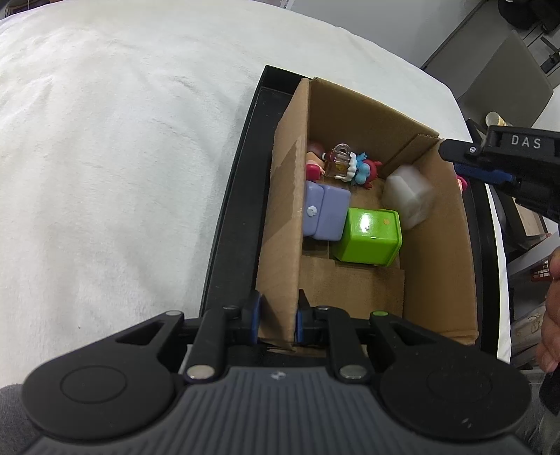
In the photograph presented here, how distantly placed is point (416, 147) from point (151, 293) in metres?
0.25

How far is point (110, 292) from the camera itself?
15.9 cm

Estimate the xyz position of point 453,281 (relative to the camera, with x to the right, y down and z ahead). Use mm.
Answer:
(130, 35, 160)

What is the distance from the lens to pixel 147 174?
196 millimetres

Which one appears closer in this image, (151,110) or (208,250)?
(208,250)

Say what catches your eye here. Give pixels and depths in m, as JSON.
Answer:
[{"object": "black tray", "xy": [238, 196], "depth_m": 0.214}, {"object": "purple block", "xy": [326, 214], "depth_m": 0.181}, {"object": "green cube", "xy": [371, 238], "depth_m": 0.186}, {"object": "open cardboard box", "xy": [448, 245], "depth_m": 0.173}, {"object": "charger", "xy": [406, 200], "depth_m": 0.202}]

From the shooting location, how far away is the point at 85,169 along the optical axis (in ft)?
0.59

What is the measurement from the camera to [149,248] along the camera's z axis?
179mm

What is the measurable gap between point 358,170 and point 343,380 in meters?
0.20

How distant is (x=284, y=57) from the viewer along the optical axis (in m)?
0.32

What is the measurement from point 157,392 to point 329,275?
0.542 ft

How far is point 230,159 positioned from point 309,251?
10.7cm

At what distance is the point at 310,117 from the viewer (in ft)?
0.66

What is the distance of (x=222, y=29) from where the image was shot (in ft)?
1.00

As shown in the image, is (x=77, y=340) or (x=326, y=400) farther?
(x=77, y=340)

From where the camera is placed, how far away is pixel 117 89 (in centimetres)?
21.8

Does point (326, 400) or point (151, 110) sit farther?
point (151, 110)

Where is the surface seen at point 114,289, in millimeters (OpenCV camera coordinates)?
(-118, 40, 160)
